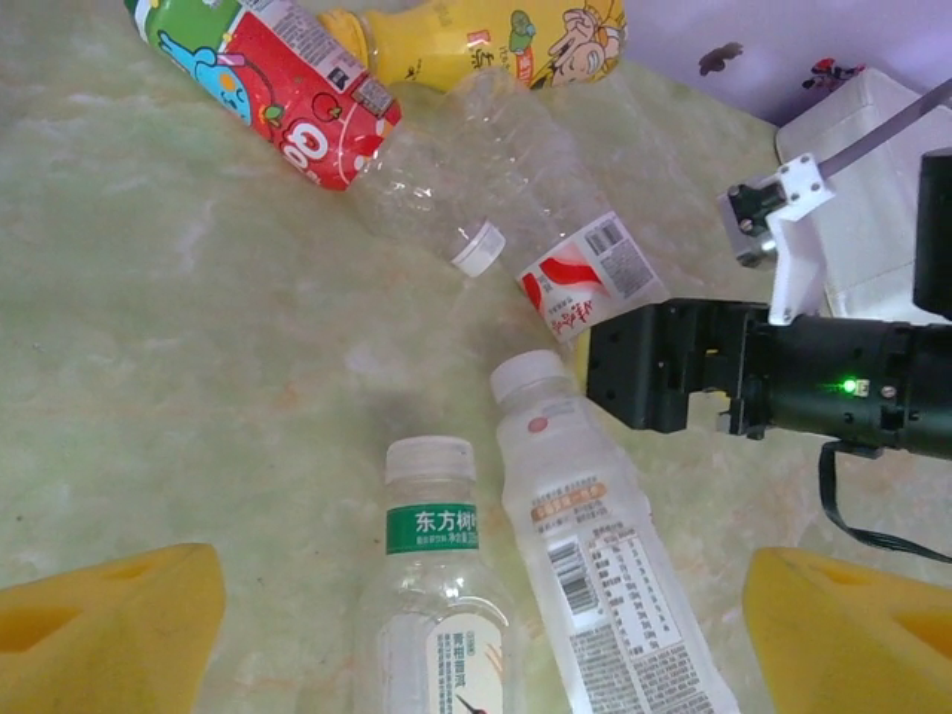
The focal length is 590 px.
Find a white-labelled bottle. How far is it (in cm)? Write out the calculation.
Location: (612, 579)
Endpoints: (528, 578), (652, 523)
Span in the image = √((652 - 528)² + (578 - 523)²) = 136 px
Actual span ≈ 6.3 cm
Distance = focal length · actual span / span in the image = 590 · 6.3 / 136 = 27.3 cm
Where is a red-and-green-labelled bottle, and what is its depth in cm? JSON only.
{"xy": [283, 73], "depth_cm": 26.4}
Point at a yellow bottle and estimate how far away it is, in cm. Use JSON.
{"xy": [491, 39], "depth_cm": 34.3}
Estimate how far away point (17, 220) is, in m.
0.243
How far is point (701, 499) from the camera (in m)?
0.385
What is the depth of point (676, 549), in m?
0.361
